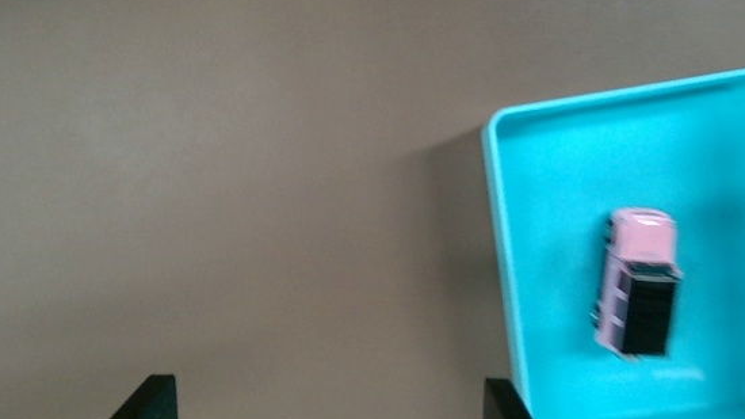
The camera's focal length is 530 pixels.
Is the pink jeep toy located at (638, 285) leftward or rightward of the gripper?
(1) left
(2) right
Answer: (2)
distance camera the pink jeep toy located at (638, 285)
(1) 21 centimeters
(2) 30 centimeters
(3) 43 centimeters
Answer: (3)
